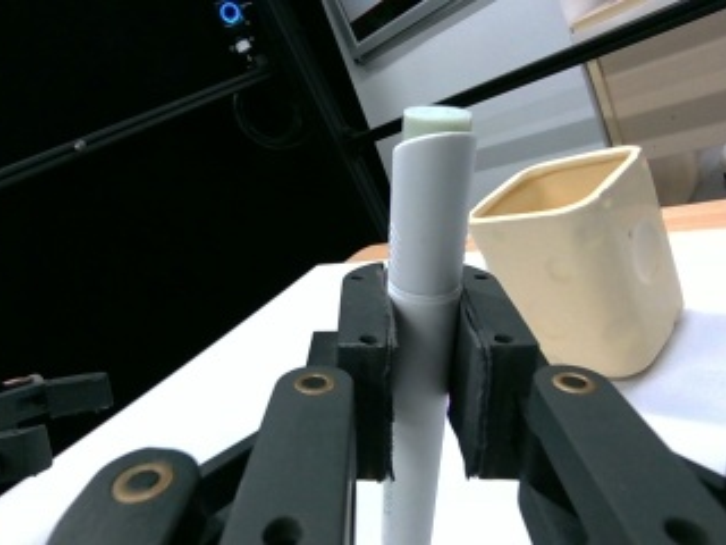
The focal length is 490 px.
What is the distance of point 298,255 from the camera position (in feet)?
5.58

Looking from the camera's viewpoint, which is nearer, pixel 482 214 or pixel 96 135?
pixel 482 214

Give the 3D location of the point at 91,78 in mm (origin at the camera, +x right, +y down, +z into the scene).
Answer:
(-702, -504, 1286)

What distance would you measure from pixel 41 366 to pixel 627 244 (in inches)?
53.12

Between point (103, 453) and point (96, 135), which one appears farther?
point (96, 135)

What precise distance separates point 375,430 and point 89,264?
54.90 inches

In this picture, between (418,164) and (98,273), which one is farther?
(98,273)

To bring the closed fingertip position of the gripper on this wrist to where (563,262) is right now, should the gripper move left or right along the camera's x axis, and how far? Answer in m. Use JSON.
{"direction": "right", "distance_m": 0.089}

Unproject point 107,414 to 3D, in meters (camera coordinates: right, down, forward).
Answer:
(-0.674, 0.376, 1.314)

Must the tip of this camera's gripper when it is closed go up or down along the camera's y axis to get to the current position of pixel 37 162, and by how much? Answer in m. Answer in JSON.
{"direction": "up", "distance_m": 0.269}

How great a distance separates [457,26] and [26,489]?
1.51 meters

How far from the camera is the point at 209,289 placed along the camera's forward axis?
1.49m

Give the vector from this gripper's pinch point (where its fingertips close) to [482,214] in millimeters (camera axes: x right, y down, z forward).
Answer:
(60, -41, 179)

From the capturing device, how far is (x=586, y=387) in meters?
0.07

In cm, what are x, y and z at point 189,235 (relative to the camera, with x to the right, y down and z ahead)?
(-50.7, -11.0, 145.6)

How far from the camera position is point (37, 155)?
1.19 meters

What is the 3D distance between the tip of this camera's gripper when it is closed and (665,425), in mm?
190

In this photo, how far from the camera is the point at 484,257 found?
28.2 cm

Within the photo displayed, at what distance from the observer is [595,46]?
99.6cm

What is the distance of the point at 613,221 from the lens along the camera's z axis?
0.23 metres

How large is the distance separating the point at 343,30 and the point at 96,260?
43.70 inches

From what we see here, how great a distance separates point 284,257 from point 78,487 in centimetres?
122.6

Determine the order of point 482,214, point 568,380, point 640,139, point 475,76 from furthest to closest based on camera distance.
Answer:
point 475,76, point 640,139, point 482,214, point 568,380

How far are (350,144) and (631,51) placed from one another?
33.33 inches

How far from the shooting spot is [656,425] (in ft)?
0.76

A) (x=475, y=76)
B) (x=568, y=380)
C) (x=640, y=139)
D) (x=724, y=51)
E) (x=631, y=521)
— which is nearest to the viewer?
(x=631, y=521)

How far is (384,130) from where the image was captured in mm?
1516
